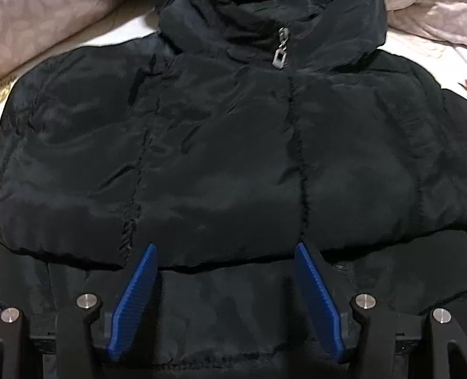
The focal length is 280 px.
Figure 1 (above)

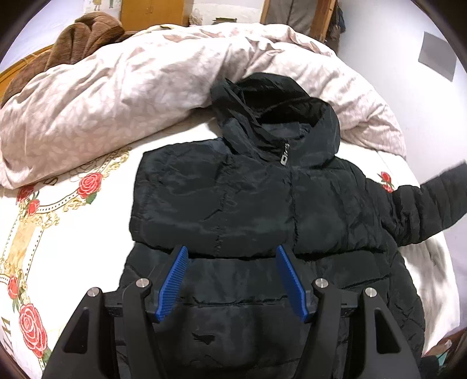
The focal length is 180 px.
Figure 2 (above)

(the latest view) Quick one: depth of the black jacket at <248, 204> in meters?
It's about 0.224 m away.

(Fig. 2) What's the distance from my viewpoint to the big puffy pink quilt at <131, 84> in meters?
Close to 0.249 m.

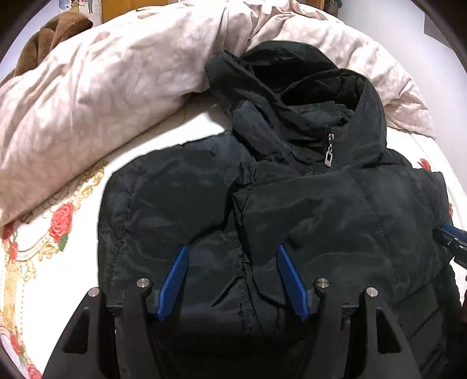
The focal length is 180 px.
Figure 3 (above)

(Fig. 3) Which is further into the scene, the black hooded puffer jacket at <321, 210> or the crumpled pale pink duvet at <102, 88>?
It's the crumpled pale pink duvet.

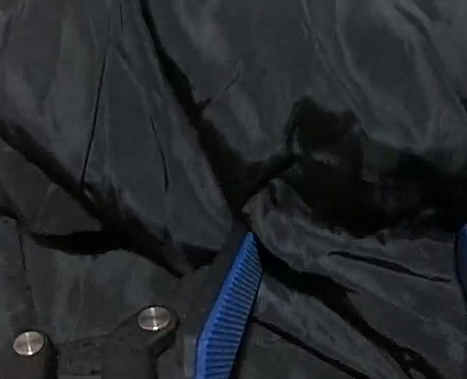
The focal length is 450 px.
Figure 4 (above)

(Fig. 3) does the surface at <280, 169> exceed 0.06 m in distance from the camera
yes

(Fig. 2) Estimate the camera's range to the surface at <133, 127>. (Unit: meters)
It's roughly 0.304 m from the lens.

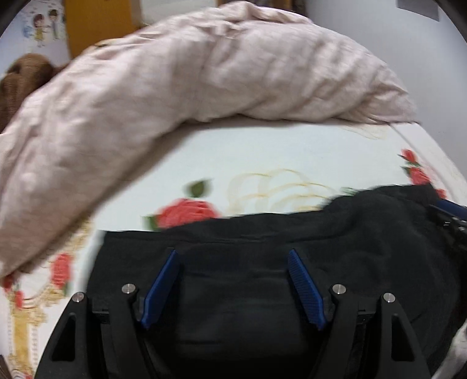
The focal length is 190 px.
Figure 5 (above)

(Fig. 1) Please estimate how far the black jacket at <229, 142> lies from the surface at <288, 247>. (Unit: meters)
Around 0.068 m.

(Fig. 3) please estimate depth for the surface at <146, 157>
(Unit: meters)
Approximately 0.145 m.

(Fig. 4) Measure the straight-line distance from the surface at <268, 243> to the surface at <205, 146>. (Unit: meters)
They're about 0.027 m apart.

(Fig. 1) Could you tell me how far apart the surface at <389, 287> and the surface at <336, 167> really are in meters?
~0.085 m

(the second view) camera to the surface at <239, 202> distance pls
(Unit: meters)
The camera is 0.225 m from the surface at <239, 202>.

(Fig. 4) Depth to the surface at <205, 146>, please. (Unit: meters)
Roughly 0.107 m from the viewpoint.

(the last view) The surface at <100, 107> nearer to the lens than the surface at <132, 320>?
no

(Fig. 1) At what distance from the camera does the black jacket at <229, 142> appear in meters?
It's about 0.161 m away.

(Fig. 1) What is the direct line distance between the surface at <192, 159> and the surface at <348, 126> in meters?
It comes to 0.109 m.

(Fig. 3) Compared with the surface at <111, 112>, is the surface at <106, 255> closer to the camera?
yes

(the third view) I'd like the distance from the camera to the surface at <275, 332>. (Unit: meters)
Its depth is about 0.084 m.

